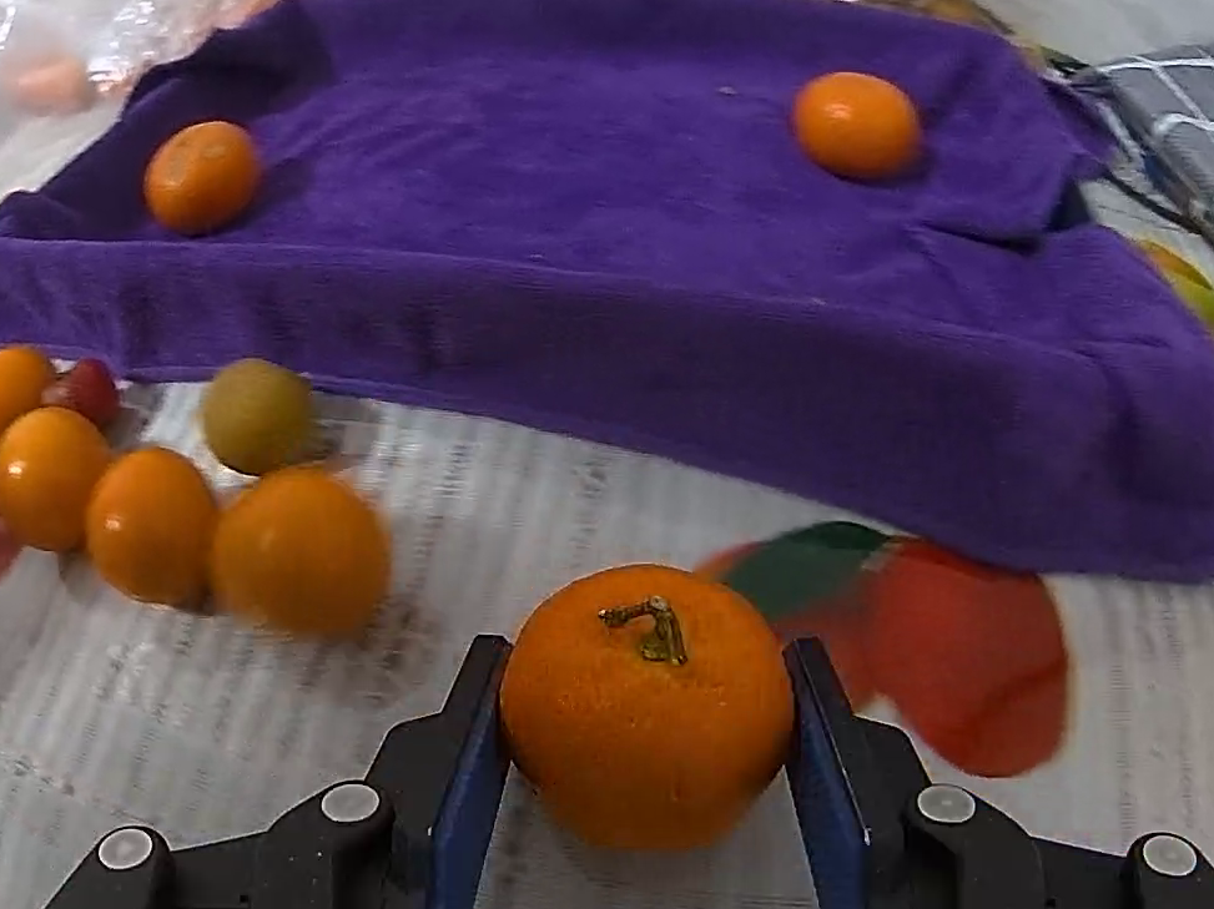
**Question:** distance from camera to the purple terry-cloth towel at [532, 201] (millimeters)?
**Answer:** 219mm.

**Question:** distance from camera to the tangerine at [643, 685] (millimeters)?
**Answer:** 92mm.

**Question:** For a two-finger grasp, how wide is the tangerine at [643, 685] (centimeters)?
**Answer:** 3.7cm.

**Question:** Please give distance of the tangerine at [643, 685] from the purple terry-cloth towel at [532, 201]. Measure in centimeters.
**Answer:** 16.9cm.

